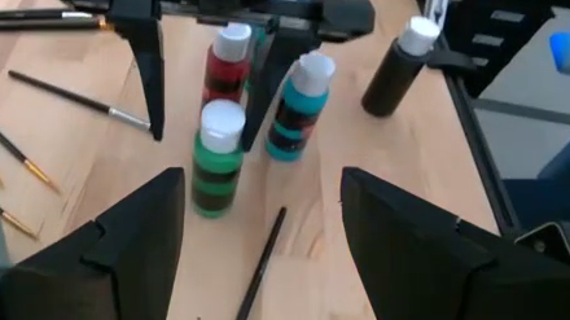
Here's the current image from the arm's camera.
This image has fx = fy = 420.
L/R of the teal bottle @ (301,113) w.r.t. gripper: right
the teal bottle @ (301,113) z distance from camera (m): 0.315
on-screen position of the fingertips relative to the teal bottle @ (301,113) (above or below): below
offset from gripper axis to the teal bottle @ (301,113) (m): 0.045 right, 0.050 down
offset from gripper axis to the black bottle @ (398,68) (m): 0.139 right, 0.030 down
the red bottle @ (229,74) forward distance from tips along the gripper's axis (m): 0.219
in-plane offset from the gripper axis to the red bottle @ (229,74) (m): 0.008 left, 0.025 down
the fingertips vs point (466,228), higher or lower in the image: higher
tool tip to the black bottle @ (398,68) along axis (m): 0.262
